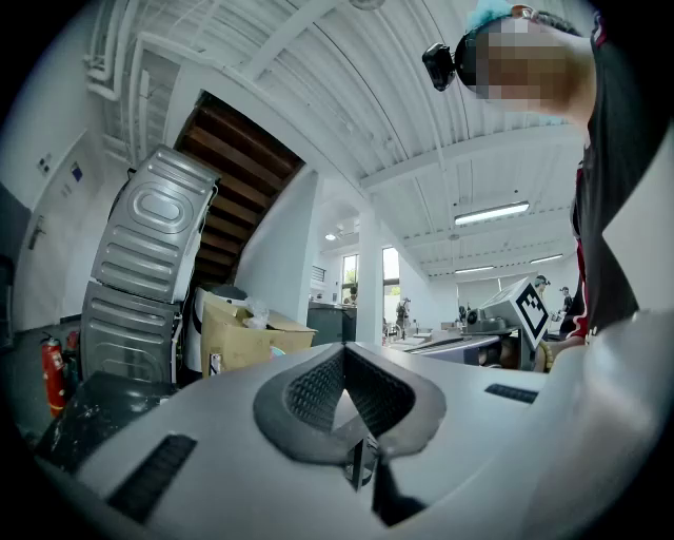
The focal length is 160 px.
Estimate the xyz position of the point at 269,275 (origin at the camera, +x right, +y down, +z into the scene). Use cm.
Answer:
(-75.8, 8.8, 165.0)

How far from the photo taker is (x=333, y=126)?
4.373ft

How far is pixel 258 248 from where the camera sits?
6.897 ft

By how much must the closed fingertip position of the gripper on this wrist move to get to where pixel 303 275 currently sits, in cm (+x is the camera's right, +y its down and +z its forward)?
(-29.6, 1.3, 118.5)

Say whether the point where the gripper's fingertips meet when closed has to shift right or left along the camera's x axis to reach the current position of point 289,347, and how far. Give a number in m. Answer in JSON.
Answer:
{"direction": "left", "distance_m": 0.285}

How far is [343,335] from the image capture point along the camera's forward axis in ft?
5.984

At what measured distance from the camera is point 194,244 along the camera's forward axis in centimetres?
81.3

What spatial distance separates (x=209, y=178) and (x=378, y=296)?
191.5 centimetres

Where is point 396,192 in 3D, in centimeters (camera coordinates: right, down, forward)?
(88.7, -115.5, 222.8)

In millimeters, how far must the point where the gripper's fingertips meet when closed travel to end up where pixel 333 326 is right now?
1664

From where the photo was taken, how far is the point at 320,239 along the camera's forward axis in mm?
3816

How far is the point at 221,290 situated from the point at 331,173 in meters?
1.695

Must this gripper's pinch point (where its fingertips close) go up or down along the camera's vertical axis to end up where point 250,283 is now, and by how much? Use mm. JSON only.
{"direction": "down", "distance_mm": 154}

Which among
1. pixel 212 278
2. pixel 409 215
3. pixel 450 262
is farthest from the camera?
pixel 450 262

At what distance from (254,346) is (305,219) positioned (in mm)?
1190

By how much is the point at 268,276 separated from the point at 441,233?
3500 millimetres

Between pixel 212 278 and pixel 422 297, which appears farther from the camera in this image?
pixel 422 297

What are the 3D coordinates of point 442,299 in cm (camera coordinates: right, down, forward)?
(430.4, 129.4, 582.9)

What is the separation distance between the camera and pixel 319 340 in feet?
4.890

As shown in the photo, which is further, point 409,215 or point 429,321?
point 429,321

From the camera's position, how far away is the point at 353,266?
4.014m

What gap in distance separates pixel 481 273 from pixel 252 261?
24.833ft

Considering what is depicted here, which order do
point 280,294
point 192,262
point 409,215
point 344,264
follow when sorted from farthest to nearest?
1. point 344,264
2. point 409,215
3. point 280,294
4. point 192,262

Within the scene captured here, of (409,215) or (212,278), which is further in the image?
(409,215)

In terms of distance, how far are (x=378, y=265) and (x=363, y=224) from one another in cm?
64.8

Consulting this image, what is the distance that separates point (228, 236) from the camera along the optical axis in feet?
6.489

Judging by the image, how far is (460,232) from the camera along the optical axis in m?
2.898
